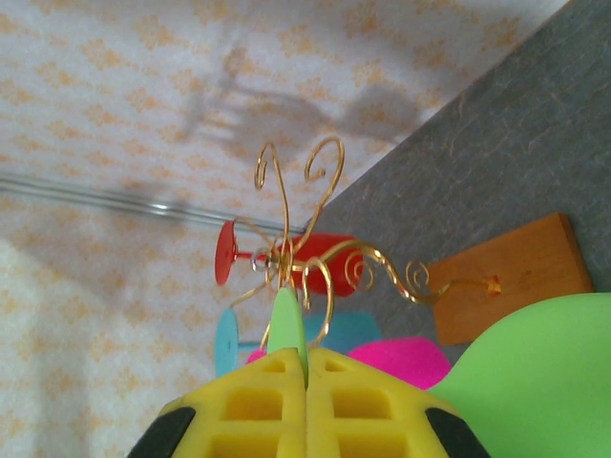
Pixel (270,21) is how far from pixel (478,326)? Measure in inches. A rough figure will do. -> It comes to 19 inches.
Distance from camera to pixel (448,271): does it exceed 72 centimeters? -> No.
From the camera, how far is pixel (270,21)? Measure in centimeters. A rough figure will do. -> I'd estimate 50 centimeters.
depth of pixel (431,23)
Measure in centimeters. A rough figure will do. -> It's roughly 50 centimeters from the lens.
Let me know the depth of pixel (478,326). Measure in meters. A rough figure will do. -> About 0.49 meters.
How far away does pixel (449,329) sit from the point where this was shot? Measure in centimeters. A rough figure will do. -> I'd estimate 53 centimeters.
